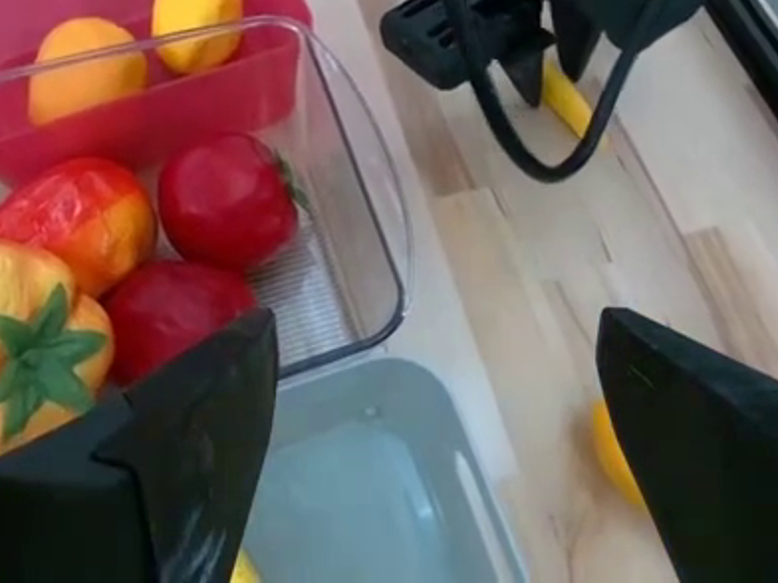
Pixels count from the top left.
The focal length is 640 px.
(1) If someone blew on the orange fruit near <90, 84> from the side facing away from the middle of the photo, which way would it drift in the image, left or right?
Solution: right
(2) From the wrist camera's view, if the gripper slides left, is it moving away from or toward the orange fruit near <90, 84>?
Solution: toward
